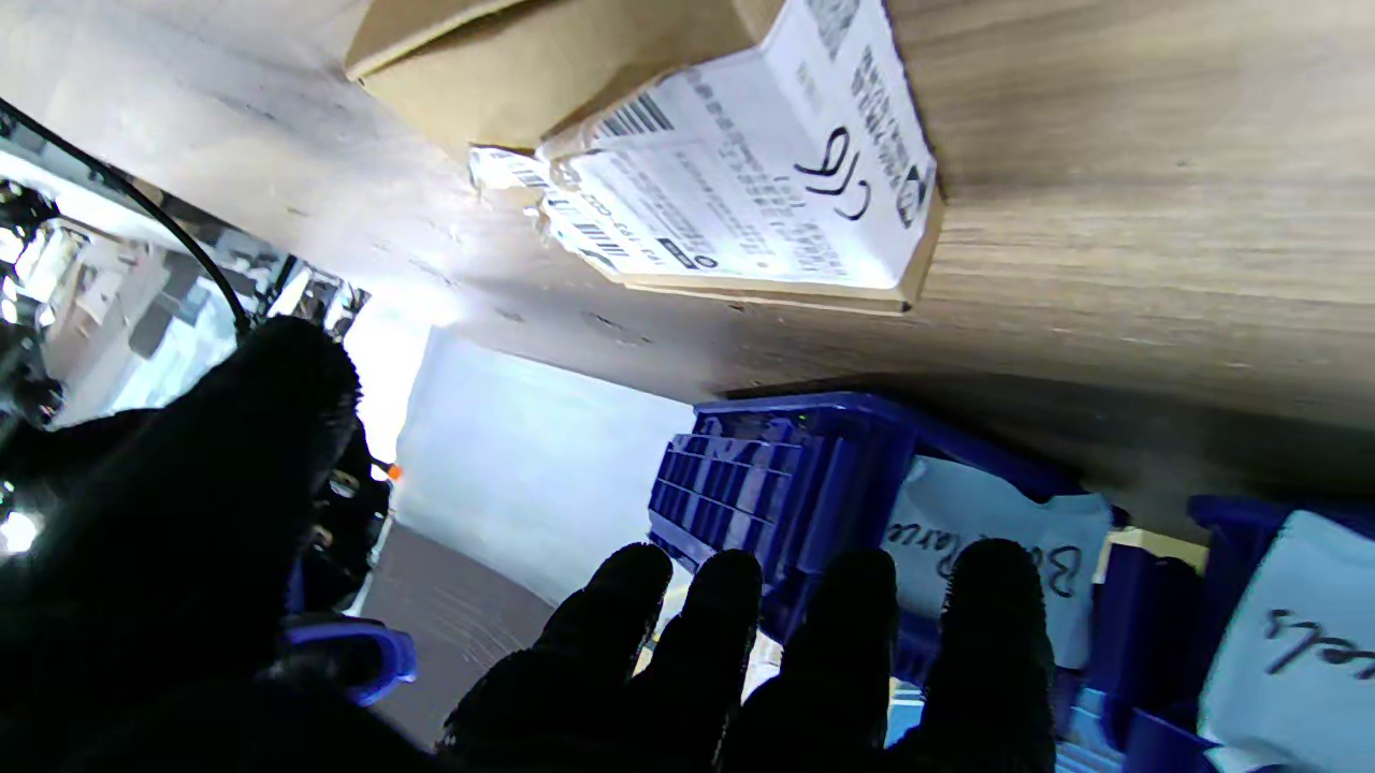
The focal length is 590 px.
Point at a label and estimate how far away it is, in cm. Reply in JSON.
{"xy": [741, 172], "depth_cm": 11.6}
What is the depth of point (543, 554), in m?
0.854
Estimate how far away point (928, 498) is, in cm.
32.1
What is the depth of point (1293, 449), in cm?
20.4
